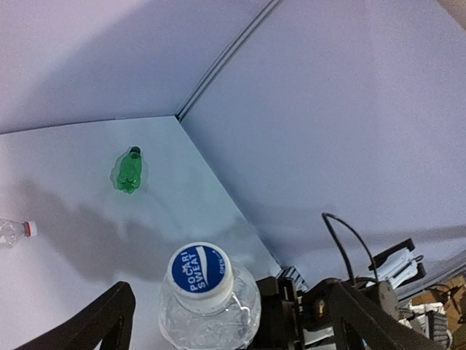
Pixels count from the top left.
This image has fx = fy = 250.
Please give the three-axis offset from the jaws to the round white cap located at (x=198, y=269). 0.015 m left; 0.001 m up; 0.016 m forward
